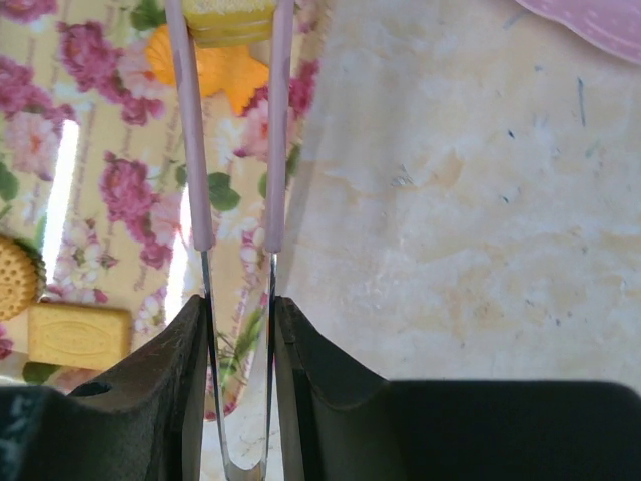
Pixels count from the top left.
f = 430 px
Which half of the picture would contain the orange snack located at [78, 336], left or right, after a flip that keeps the top and bottom edges where they are? Answer: Right
Imagine wiping the image blank with a sideways stroke beginning at the left border. Does the orange snack vanish ahead of the centre point? Answer: Yes
Suppose you trimmed away the right half of the picture. Would most of the floral tray located at [34, 139] remain? Answer: Yes
